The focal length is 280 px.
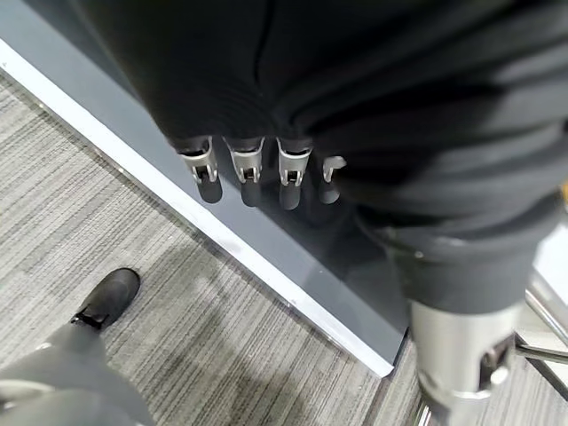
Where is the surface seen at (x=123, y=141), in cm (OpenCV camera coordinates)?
(-25.6, -14.2, 43.1)

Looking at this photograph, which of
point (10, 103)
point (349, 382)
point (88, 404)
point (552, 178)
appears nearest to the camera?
point (552, 178)

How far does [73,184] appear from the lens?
53.8 centimetres

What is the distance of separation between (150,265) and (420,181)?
608mm

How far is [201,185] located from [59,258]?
51.8 centimetres

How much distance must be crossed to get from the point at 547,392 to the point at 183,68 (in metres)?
1.523

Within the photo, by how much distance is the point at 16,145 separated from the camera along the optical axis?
51.1 cm

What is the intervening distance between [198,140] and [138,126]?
1.343 feet

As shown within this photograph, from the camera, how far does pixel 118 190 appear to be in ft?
1.860

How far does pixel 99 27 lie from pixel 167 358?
2.032 ft

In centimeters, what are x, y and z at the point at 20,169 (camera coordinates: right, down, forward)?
(-49.7, -11.9, 50.9)

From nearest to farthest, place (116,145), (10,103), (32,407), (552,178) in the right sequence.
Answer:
(552,178)
(32,407)
(116,145)
(10,103)

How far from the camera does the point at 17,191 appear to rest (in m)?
0.502

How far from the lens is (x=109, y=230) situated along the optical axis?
1.809 feet

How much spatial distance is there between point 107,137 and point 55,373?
33.5 cm

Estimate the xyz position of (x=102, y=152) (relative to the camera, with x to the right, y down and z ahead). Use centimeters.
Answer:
(-38.0, -16.5, 56.5)

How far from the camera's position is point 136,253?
563 millimetres

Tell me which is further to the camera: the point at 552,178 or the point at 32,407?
the point at 32,407

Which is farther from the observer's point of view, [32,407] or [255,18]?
[32,407]

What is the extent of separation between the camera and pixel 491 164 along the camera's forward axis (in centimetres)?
4.5

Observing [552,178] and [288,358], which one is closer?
[552,178]

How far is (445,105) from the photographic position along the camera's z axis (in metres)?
0.045

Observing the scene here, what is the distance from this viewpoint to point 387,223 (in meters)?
0.061
